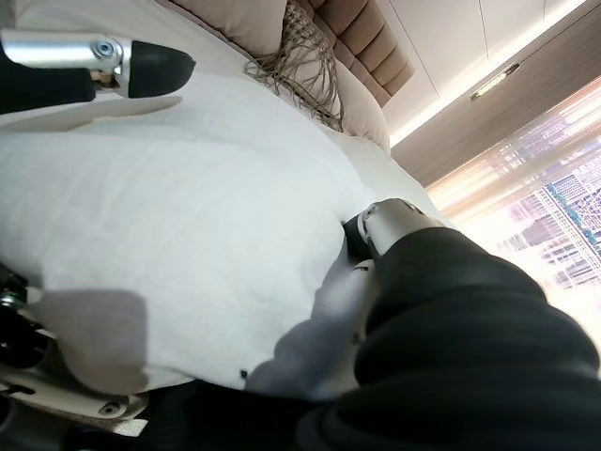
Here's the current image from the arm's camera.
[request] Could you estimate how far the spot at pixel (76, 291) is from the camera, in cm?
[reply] 7.7 cm
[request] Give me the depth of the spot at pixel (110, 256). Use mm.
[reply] 79 mm
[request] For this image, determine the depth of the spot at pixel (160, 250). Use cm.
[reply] 8.1 cm
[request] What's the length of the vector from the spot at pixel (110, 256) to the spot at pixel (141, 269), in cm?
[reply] 0.9 cm
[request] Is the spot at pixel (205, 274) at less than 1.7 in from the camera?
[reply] no
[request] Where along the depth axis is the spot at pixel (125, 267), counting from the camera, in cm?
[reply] 7.9 cm
